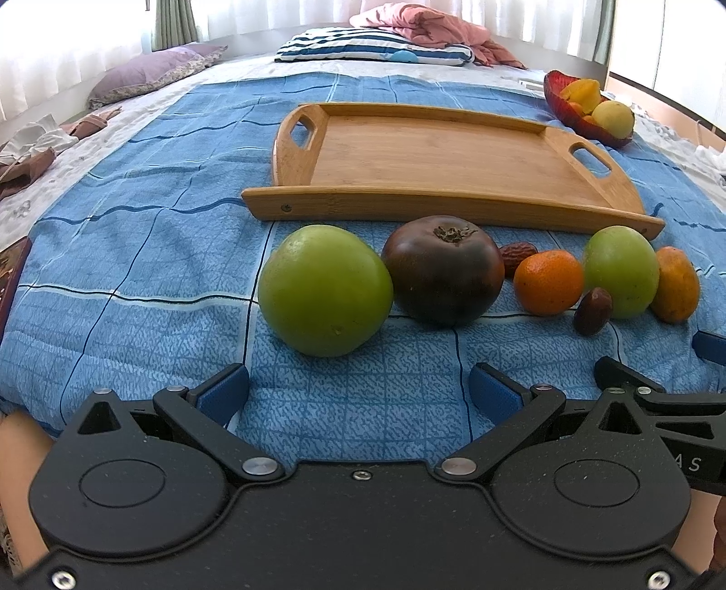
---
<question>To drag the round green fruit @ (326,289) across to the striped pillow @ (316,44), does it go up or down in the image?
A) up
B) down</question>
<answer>A</answer>
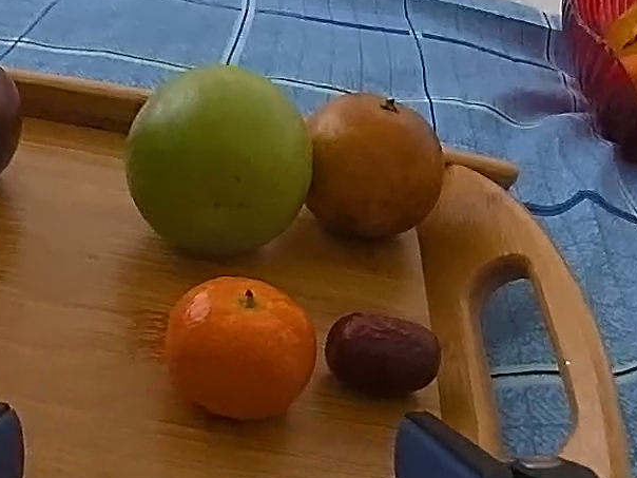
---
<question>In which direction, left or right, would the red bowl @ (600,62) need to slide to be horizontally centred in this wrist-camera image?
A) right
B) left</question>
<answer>B</answer>
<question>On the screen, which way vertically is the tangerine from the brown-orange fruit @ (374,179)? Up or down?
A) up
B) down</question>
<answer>B</answer>
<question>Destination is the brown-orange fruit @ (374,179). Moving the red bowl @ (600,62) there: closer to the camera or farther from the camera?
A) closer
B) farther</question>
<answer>A</answer>
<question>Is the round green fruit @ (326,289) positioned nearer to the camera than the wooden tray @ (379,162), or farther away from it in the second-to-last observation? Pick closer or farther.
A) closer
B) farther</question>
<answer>A</answer>
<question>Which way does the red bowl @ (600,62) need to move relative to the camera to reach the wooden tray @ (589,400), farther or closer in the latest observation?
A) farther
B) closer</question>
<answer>B</answer>
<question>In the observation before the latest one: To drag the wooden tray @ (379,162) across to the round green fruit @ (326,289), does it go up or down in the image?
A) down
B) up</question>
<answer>A</answer>
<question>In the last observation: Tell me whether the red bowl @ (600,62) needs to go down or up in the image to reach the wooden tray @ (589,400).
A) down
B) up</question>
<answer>A</answer>
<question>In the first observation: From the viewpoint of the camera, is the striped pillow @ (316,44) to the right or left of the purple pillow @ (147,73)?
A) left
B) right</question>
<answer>B</answer>
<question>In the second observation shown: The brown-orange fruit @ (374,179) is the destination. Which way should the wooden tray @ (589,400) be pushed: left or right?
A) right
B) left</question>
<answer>B</answer>
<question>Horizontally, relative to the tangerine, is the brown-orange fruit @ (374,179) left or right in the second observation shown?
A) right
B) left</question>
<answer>A</answer>
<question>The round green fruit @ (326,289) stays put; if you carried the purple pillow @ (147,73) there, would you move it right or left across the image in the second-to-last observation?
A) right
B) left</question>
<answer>A</answer>
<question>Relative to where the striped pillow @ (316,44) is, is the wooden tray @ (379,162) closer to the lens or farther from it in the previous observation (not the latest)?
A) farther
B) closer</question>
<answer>B</answer>
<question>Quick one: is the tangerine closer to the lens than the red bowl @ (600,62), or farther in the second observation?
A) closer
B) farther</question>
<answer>A</answer>
